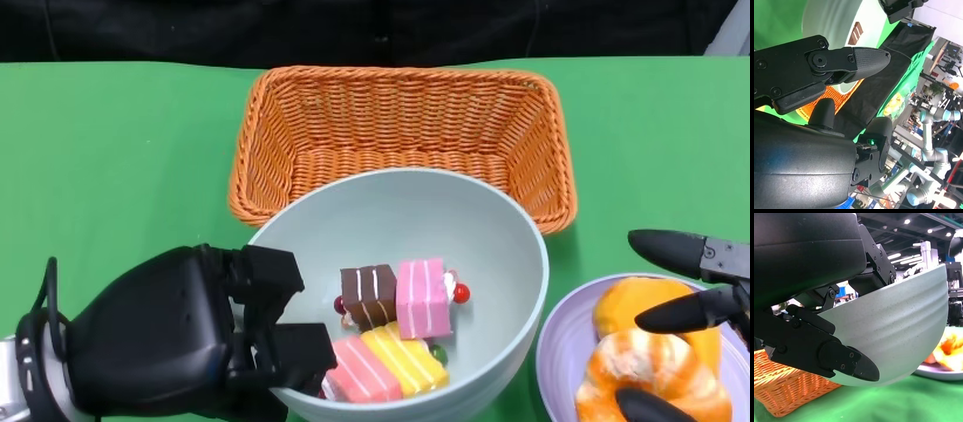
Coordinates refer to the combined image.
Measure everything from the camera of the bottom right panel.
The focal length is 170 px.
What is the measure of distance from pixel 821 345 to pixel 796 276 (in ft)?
0.166

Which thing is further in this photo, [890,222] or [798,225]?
[890,222]

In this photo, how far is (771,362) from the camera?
0.414 m

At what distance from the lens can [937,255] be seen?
528.4 cm

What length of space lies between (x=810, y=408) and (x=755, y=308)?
0.278 m

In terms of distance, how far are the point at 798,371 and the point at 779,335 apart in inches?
8.16

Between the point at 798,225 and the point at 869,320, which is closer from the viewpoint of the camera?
the point at 798,225

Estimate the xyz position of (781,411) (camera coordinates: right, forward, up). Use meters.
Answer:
(-0.129, 0.292, -0.156)

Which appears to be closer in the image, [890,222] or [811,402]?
[811,402]

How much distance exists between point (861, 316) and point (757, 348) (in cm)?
83.5

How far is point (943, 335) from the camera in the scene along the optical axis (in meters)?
0.338

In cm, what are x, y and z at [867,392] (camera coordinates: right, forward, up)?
(1.7, 31.1, -13.7)

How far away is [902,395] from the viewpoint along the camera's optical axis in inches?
11.14

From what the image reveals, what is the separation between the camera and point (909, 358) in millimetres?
171

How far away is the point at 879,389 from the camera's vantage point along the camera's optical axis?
0.311m

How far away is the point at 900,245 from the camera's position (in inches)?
200.27

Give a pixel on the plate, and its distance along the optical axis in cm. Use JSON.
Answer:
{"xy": [960, 373], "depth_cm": 28.0}

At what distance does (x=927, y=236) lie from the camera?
523.3 cm
